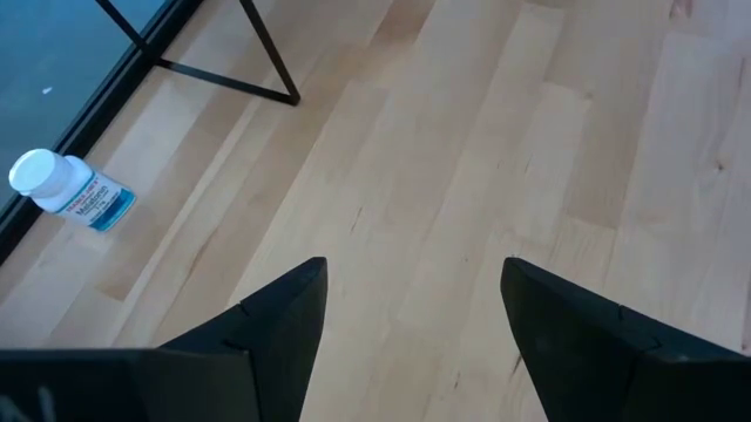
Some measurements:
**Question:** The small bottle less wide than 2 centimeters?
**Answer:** No

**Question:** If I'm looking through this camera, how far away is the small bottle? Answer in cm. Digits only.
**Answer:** 32.4

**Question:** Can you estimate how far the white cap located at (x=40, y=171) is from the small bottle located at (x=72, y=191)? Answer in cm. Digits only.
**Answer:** 2.6

